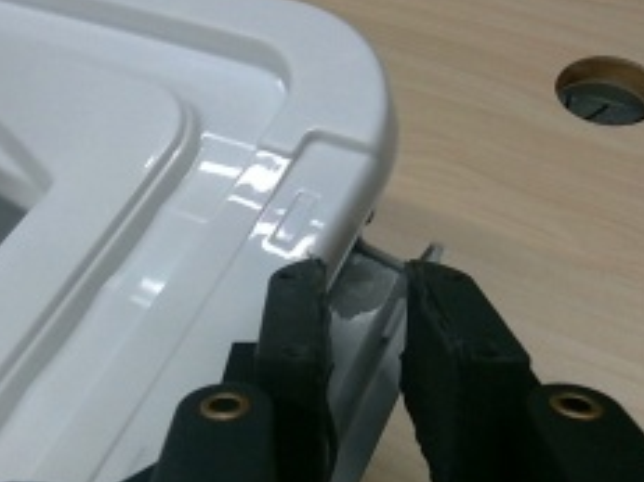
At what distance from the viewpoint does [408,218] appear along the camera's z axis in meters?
0.272

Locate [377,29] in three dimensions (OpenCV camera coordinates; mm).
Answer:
(31, -119, 348)

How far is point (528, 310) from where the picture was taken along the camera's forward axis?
24.1 cm

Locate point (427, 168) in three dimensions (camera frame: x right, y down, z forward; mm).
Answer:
(50, -34, 287)

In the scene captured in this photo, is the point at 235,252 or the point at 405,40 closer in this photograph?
the point at 235,252

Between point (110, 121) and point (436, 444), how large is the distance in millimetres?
133

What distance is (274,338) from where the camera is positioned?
0.080 metres

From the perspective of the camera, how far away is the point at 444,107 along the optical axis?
1.012 feet

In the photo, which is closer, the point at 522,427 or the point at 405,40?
the point at 522,427

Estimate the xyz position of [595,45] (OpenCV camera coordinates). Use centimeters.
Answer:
(14.2, -10.1, 32.2)

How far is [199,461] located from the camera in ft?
0.196

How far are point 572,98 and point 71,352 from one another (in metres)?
0.272

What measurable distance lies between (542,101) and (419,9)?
0.319 feet

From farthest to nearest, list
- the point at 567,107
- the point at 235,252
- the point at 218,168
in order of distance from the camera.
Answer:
the point at 567,107 > the point at 218,168 > the point at 235,252

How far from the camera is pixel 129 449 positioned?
0.094 m

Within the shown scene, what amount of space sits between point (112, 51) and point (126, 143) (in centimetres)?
4.1

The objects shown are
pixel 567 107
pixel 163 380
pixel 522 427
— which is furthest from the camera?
pixel 567 107

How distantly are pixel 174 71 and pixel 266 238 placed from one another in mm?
84

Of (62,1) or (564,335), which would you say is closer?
(62,1)

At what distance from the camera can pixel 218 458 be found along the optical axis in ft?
0.197

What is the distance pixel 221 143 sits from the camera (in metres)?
0.168

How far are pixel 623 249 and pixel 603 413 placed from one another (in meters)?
0.206

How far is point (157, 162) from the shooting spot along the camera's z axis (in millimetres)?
161
